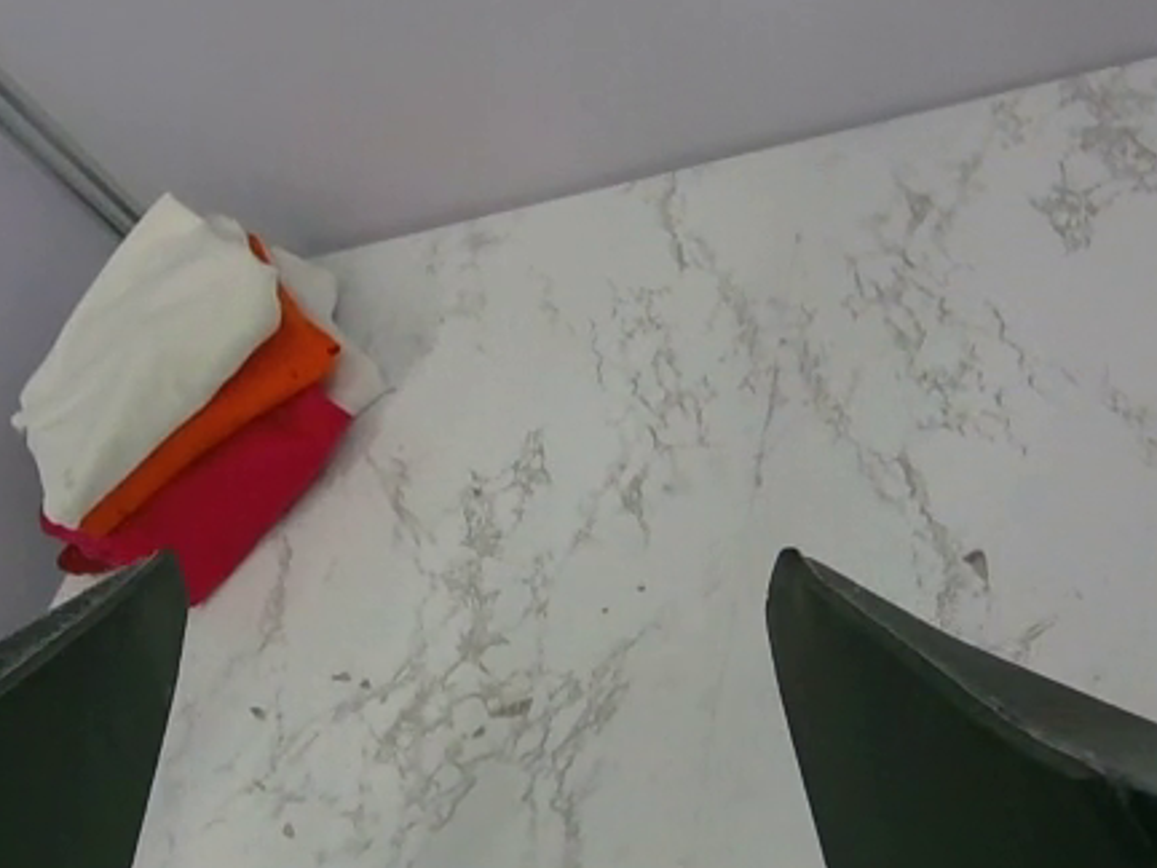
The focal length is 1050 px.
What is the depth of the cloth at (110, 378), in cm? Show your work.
Real size ≈ 21.2 cm
Edge pixels: (35, 460), (245, 235)
Size in pixels = √((245 - 35)² + (460 - 235)²) = 308 px
Distance from the camera = focal length · real size / size in pixels = 1050 · 21.2 / 308 = 72.3 cm
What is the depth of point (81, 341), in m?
0.78
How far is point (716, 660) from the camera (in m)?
0.50
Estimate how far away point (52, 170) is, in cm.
92.4
